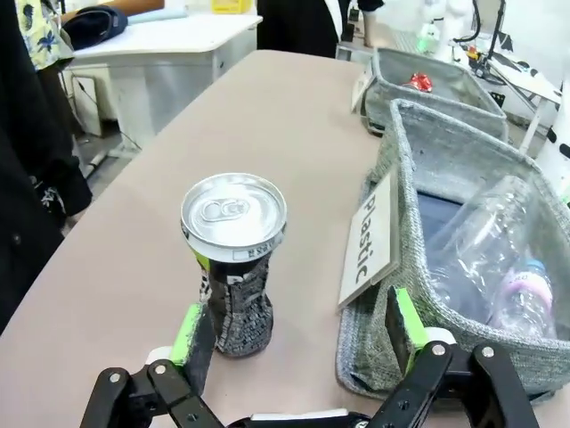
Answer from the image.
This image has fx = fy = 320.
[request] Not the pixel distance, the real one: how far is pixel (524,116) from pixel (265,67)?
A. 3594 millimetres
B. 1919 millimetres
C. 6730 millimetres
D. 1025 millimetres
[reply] A
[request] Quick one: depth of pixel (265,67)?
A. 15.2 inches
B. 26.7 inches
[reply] B
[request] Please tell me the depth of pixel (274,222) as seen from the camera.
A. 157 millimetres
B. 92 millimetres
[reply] A
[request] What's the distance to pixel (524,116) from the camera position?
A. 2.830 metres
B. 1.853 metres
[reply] A
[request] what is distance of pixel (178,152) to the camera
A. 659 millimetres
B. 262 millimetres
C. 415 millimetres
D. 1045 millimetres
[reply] C
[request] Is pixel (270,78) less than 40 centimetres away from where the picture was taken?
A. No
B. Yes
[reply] A
